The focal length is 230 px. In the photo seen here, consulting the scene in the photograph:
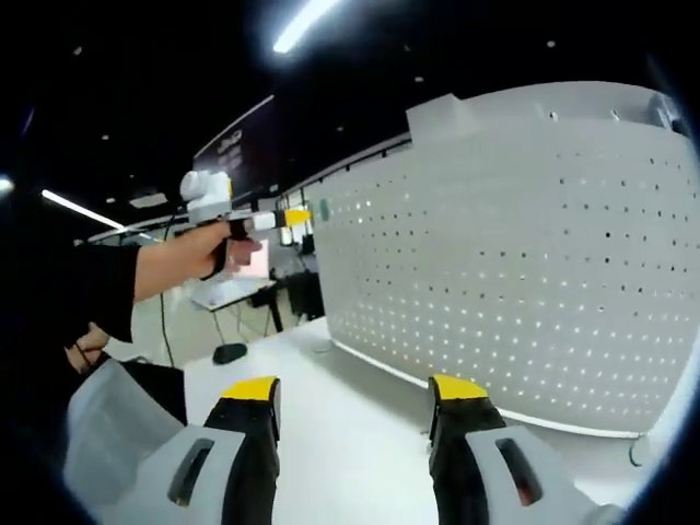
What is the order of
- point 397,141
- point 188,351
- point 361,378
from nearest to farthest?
point 361,378, point 188,351, point 397,141

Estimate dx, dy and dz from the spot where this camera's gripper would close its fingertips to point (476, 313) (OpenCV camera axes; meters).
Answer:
(0.142, -0.001, 0.130)

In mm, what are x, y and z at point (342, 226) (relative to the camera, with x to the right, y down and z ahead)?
(-20, -80, 424)

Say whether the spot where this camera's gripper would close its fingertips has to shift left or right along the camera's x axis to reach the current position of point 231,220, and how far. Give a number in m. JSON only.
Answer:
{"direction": "left", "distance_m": 0.173}

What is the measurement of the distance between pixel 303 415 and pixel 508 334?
12.50 inches

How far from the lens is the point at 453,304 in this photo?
0.927ft

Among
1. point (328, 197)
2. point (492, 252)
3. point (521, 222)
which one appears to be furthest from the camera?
point (328, 197)

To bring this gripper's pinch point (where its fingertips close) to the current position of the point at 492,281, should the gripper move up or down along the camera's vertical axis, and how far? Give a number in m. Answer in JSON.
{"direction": "up", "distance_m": 0.042}

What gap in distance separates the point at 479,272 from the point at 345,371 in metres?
0.317

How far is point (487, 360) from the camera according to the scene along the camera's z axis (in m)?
0.252

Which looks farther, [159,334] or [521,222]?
[159,334]

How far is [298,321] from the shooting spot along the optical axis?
9.442 feet

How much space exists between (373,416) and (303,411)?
11.3cm

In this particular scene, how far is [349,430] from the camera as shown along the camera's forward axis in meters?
0.273

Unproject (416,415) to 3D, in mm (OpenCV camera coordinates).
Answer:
(92, 214, 285)

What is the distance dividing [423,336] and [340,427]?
186 mm

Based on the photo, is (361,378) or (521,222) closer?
(521,222)

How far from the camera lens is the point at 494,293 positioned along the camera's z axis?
0.234 metres

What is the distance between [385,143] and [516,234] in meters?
3.894

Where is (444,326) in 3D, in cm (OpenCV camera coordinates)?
(12.7, 7.8, 29.9)

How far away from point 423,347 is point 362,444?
174 millimetres

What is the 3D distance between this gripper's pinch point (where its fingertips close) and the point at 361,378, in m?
0.308

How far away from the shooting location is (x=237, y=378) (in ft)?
1.353

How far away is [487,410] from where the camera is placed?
64 mm

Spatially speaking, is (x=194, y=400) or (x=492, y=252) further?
(x=194, y=400)

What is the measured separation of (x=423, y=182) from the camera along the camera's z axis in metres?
0.276

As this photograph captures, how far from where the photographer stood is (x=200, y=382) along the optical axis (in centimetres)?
38.6
